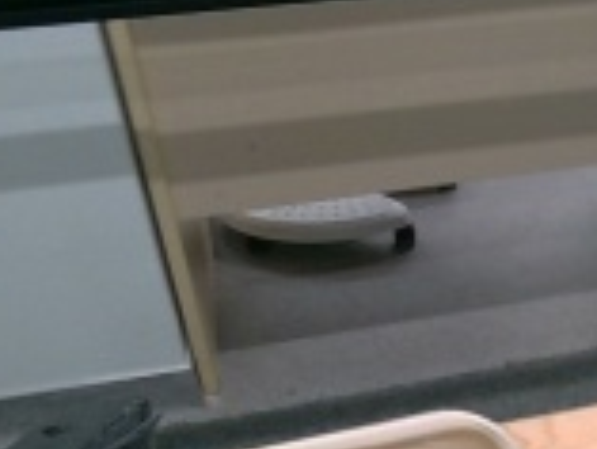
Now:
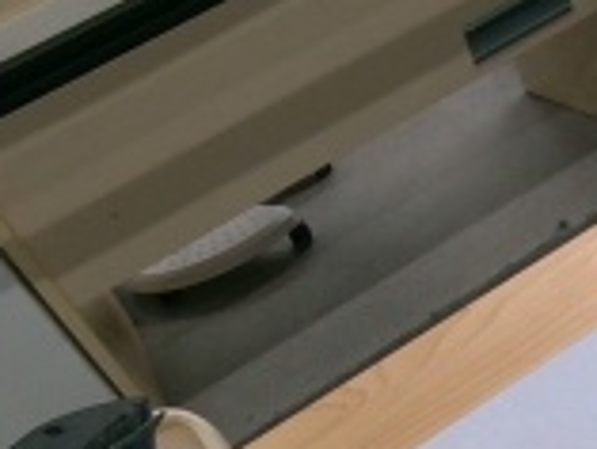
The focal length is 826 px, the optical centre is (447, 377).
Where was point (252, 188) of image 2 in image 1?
[389, 175]
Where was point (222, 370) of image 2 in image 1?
[282, 334]
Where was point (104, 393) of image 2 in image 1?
[168, 311]
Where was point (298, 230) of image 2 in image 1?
[404, 230]
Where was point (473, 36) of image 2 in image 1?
out of view
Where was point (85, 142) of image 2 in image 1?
[256, 68]
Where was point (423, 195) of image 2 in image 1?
[536, 247]
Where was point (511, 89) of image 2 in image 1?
out of view
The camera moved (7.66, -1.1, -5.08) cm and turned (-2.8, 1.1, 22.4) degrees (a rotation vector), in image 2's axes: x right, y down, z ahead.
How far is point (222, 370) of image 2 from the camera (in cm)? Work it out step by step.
In image 1: (282, 334)
Lens distortion: small
With the camera's turn undone = (282, 334) rotated by (2.8, -1.1, -22.4) degrees = (254, 364)
Disparity in x = 254 - 222 = 32 px
Pixels from centre = 254 - 447 = -193 px
Depth = (focal length × move right - pixels from centre × move ahead) / disparity = (826 × 7.66 - (-193) × (-5.08)) / 32 = (6327.16 - 980.44) / 32 = 5346.72 / 32 = 167.1 cm
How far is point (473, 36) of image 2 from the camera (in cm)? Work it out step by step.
In image 1: out of view, so can't triangulate
Depth ≈ 141.6 cm
